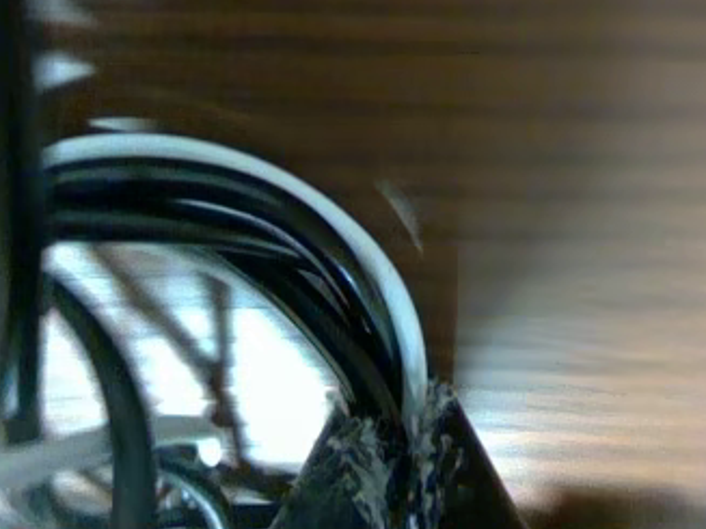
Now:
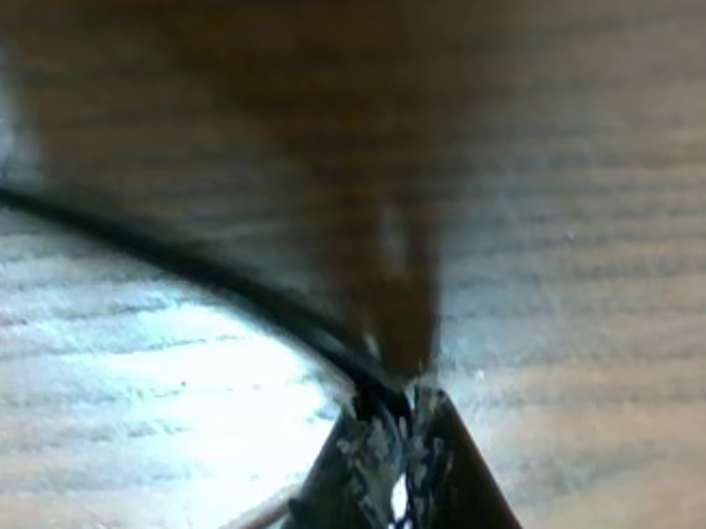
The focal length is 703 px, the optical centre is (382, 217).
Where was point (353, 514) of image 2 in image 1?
on the gripper
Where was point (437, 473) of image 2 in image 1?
on the gripper
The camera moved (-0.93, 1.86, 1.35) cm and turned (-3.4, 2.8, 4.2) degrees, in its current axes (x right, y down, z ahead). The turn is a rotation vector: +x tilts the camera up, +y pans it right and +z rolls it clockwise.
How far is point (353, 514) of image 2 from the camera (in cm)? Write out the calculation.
Same point in image 1: it moves with the camera, so can't triangulate
Estimated depth ≈ 6.9 cm
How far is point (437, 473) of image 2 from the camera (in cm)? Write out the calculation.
Same point in image 1: it moves with the camera, so can't triangulate
Estimated depth ≈ 8.2 cm
